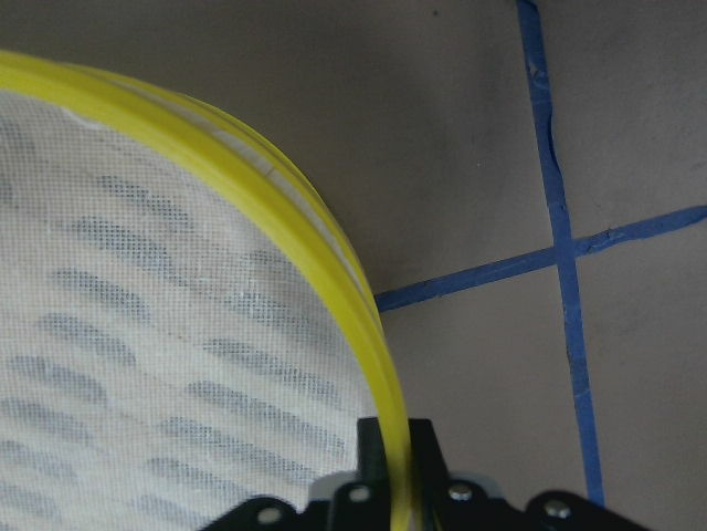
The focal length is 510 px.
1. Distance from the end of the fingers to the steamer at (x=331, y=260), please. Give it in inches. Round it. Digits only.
3
